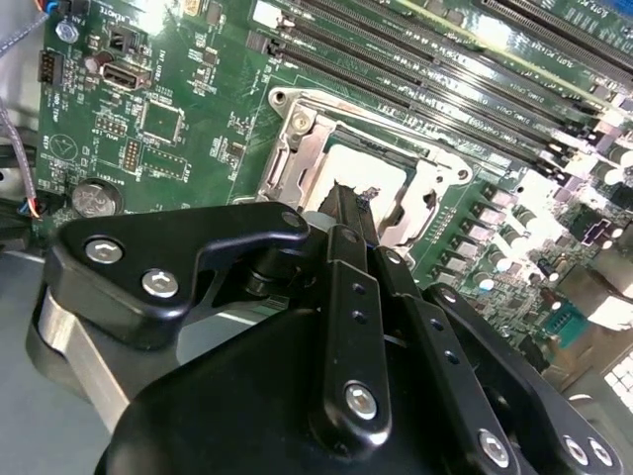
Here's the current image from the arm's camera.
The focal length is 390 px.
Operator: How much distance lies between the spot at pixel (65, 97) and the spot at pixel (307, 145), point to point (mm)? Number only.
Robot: 107
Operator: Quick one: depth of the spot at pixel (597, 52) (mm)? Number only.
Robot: 162
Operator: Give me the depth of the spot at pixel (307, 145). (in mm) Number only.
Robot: 174
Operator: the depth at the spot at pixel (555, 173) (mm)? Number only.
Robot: 176
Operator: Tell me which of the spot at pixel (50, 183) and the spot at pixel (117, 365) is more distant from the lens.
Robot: spot at pixel (50, 183)
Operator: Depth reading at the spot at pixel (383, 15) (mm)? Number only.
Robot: 152
